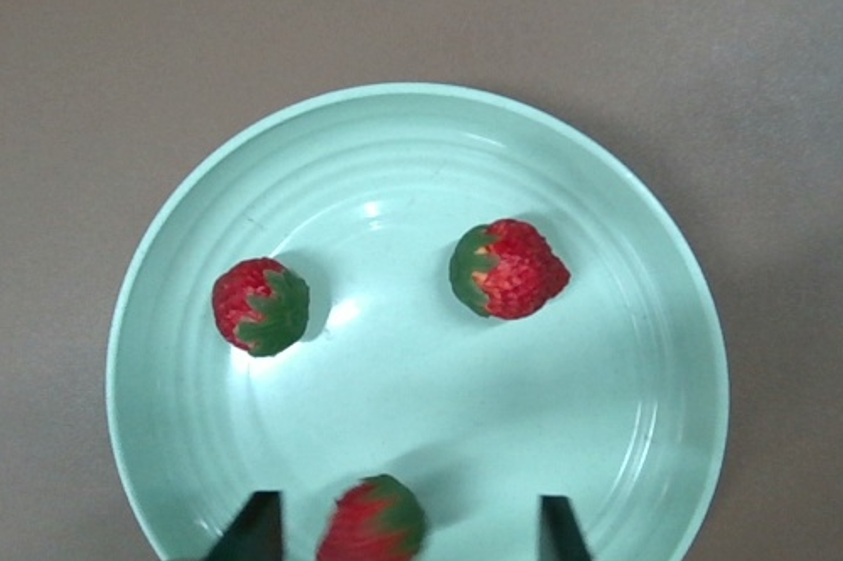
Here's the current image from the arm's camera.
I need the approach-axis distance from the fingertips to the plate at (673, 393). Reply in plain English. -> Along the gripper's pointing direction, the plate at (673, 393) lies ahead of the fingertips by 1.9 inches.
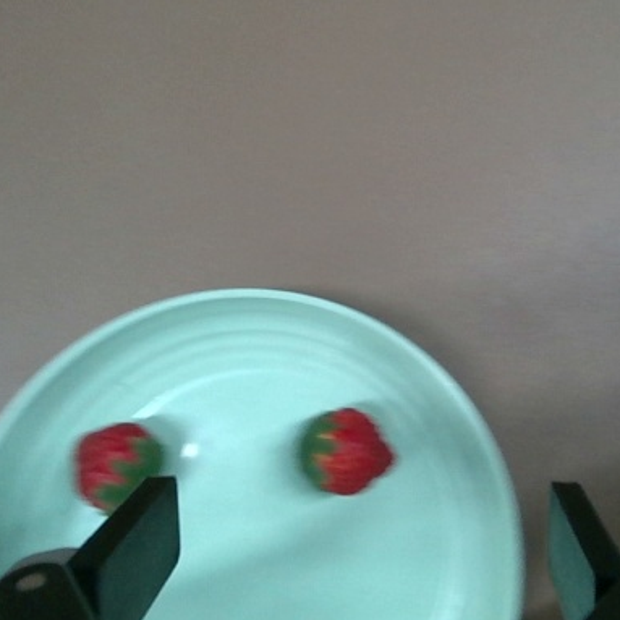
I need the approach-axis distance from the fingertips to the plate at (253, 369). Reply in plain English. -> Along the gripper's pointing direction, the plate at (253, 369) lies ahead of the fingertips by 3.4 inches.
